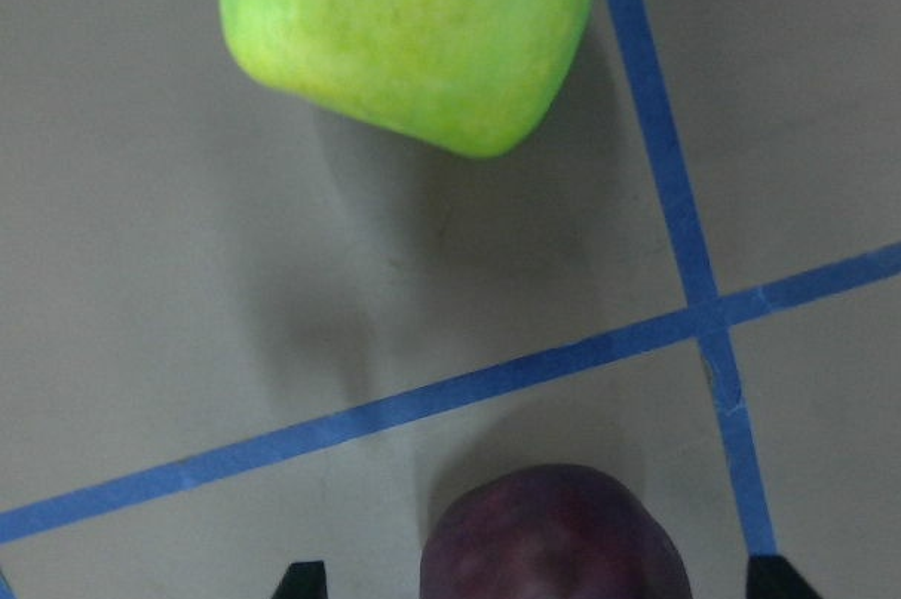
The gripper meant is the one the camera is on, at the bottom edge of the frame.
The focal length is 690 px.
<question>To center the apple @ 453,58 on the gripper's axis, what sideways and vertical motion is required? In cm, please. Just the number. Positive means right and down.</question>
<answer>(-2, -11)</answer>
